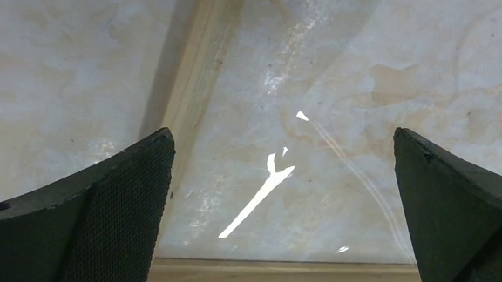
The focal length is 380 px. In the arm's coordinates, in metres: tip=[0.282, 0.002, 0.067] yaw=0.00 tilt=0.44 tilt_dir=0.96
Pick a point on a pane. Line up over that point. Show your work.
Pane: pixel (443, 11)
Where the gripper would land: (256, 76)
Offset right in the picture: about 0.104 m
Offset up in the picture: about 0.028 m
Picture right, in the arm's axes = (cos(yaw), sin(yaw)) = (cos(0.00), sin(0.00)) = (1.000, 0.000)
Picture up, in the arm's axes = (-sin(yaw), cos(yaw)) = (0.000, 1.000)
Move = offset right * picture right + offset up * picture up = 0.104 * (1.000, 0.000) + 0.028 * (0.000, 1.000) = (0.104, 0.028) m
New position = tip + move = (0.282, 0.002) + (0.104, 0.028) = (0.386, 0.030) m
Length of the move = sqrt(0.104^2 + 0.028^2) = 0.108 m
Lined up to begin with (within 0.02 m)? 0.108 >= 0.02, so no
